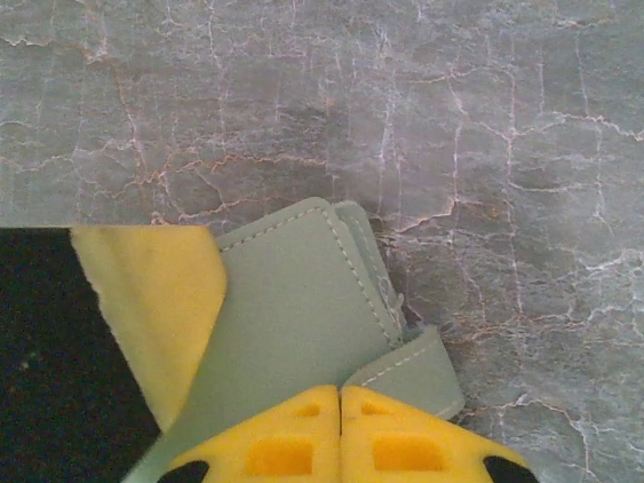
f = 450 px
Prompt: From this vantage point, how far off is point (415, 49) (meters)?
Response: 0.127 m, roughly.

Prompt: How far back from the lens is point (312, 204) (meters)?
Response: 0.106 m from the camera.

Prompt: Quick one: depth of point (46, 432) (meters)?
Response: It's 0.060 m away.

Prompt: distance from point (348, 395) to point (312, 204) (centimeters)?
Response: Estimated: 4.4 cm.

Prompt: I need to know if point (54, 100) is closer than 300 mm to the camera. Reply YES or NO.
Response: YES.

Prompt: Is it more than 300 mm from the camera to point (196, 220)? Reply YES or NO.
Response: NO.

